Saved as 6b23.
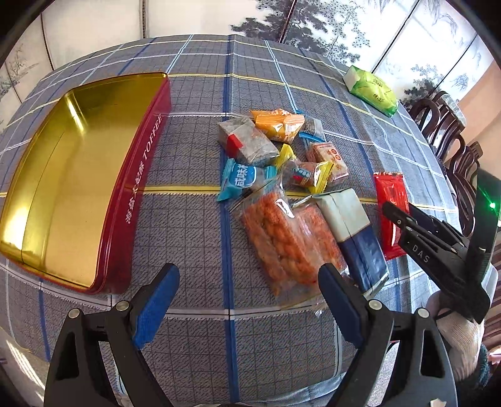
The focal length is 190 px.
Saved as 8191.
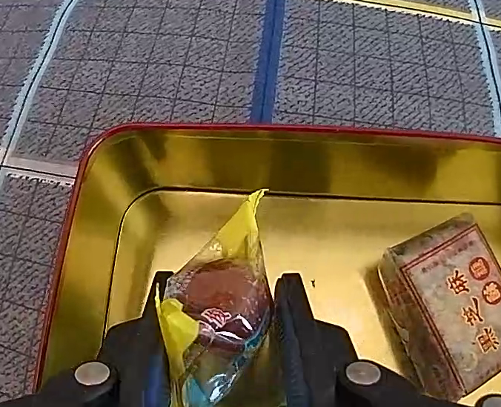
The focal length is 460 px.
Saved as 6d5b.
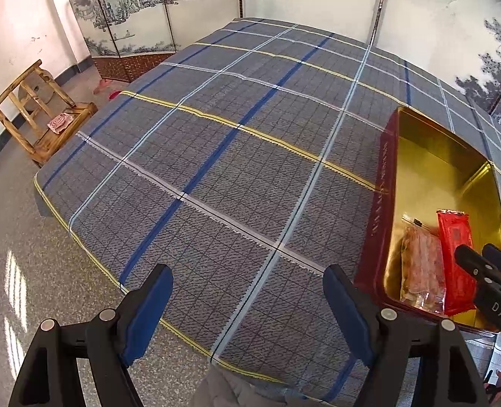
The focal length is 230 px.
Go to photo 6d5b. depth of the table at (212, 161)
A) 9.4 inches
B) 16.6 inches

A

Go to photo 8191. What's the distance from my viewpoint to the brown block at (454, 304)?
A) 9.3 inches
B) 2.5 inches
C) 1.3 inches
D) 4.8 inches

D

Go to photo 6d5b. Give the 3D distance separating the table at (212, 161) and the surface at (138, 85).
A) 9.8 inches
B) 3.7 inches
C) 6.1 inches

A

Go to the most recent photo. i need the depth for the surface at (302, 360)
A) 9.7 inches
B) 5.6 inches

B

